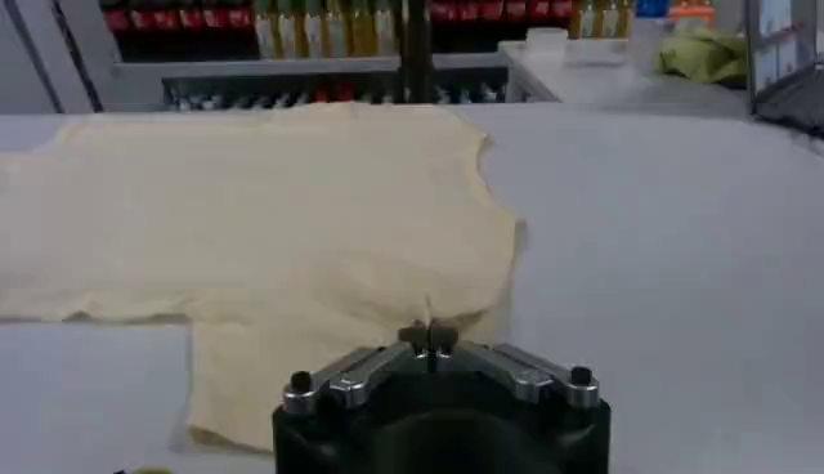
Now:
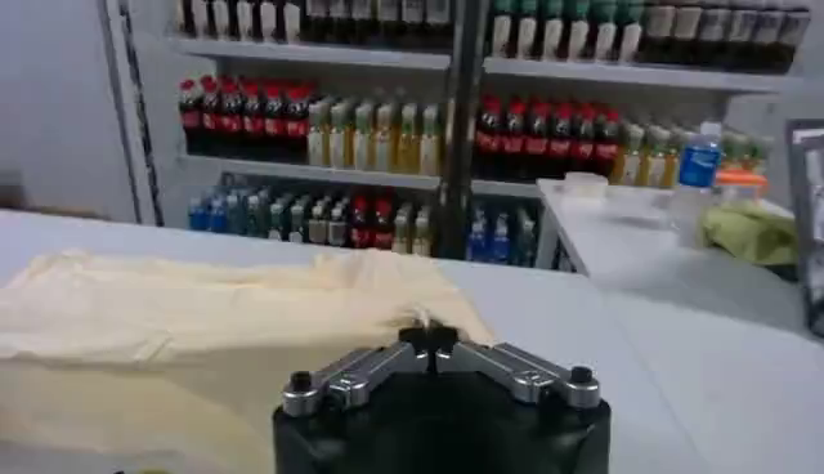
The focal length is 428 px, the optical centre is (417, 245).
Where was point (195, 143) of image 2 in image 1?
[130, 48]
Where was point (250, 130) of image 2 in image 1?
[189, 26]
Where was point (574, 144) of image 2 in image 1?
[531, 4]
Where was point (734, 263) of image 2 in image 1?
[689, 84]
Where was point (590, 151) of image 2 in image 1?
[546, 10]
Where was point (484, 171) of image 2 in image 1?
[444, 44]
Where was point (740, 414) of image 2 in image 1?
[704, 172]
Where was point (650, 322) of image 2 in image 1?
[624, 127]
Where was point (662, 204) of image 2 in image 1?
[619, 49]
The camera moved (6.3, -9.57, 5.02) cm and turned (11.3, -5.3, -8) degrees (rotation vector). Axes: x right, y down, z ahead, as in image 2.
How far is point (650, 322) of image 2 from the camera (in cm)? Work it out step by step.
In image 1: (624, 127)
Lens distortion: small
Corrected for the turn = (624, 127) rotated by (-11.3, 5.3, 8) degrees = (678, 243)
Shift in y = 243 - 322 = -79 px
Pixels from centre = 243 - 245 = -2 px
Depth = (focal length · move down - pixels from centre · move ahead) / shift = (428 · (-9.57) - (-2) · 5.02) / (-79) = (-4095.96 - (-10.04)) / (-79) = -4085.92 / (-79) = 51.7 cm
